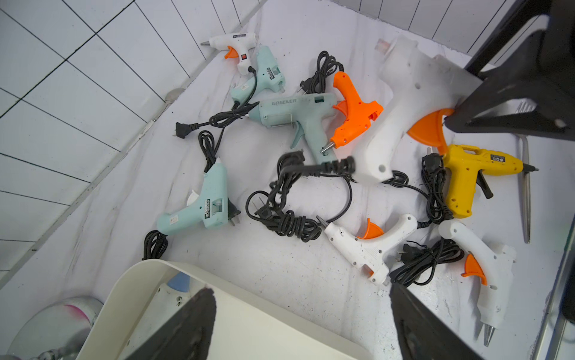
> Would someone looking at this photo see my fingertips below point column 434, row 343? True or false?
false
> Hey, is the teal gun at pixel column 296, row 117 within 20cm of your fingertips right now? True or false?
false
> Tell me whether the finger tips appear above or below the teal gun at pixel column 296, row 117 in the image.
below
